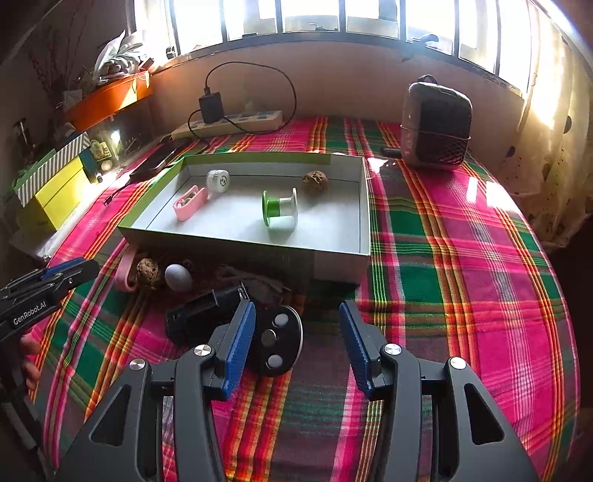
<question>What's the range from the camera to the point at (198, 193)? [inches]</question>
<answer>9.3</answer>
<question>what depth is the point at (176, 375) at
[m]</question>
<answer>0.060</answer>
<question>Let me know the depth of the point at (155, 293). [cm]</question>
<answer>17.2</answer>
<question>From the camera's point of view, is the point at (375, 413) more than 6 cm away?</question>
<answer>yes</answer>
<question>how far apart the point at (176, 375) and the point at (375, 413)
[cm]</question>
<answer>11.5</answer>
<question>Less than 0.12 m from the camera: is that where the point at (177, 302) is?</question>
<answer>no</answer>
